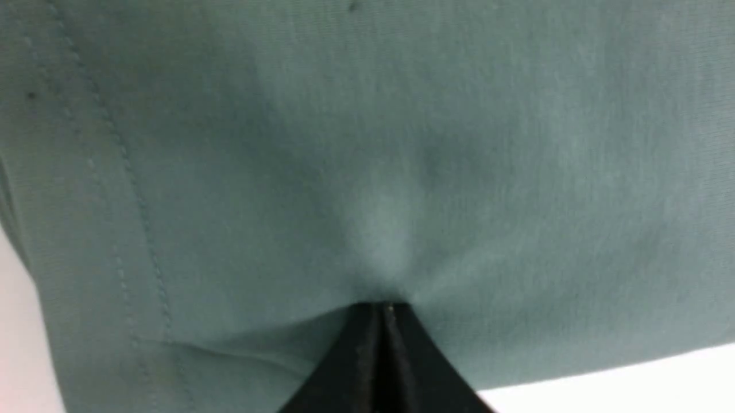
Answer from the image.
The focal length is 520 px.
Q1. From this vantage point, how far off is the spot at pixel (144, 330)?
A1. It's about 11.5 centimeters away.

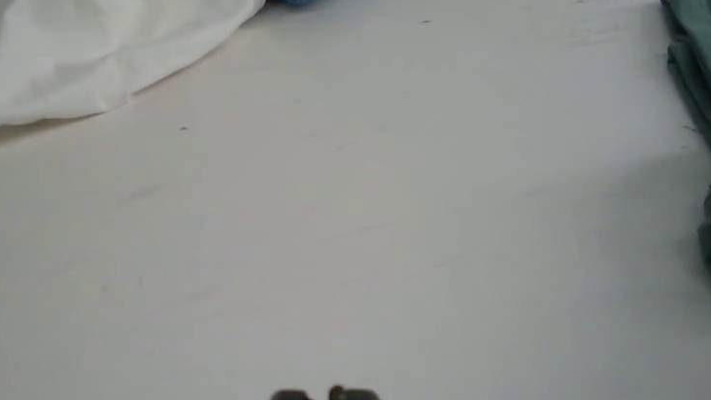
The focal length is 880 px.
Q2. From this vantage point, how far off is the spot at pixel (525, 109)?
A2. It's about 39.5 centimeters away.

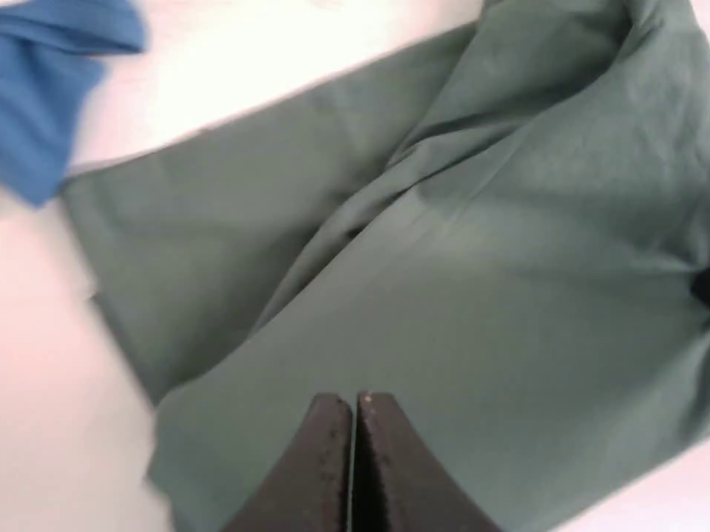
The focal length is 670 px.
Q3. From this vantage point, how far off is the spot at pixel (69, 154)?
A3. It's about 32.3 centimeters away.

